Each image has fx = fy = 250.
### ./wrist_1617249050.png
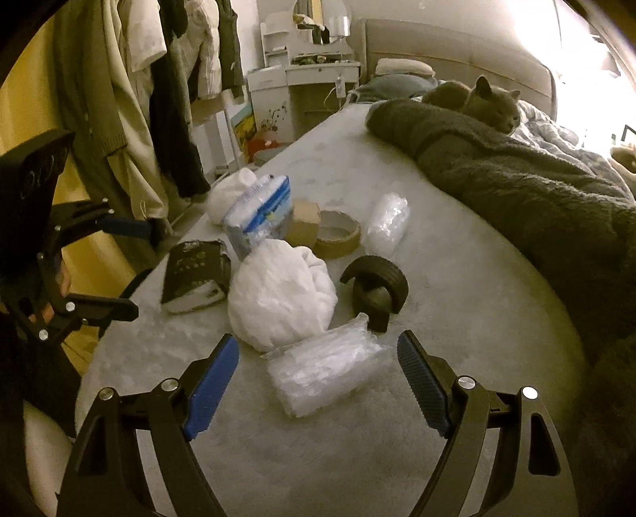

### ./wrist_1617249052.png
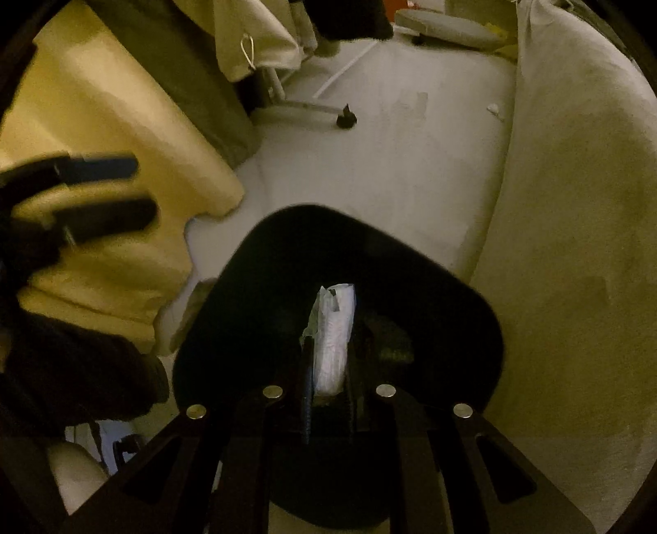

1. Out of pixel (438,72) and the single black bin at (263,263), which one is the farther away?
I think pixel (438,72).
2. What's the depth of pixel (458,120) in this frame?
50.3 cm from the camera.
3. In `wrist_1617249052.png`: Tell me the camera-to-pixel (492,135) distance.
It's about 47.2 cm away.
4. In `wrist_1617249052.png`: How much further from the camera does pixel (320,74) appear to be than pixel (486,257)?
31.3 cm, approximately.
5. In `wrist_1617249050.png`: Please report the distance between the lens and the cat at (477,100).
The depth is 28.7 cm.
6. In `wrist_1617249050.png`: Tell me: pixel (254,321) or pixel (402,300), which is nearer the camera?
Going with pixel (254,321).
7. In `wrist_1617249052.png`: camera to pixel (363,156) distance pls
The depth is 51.8 cm.
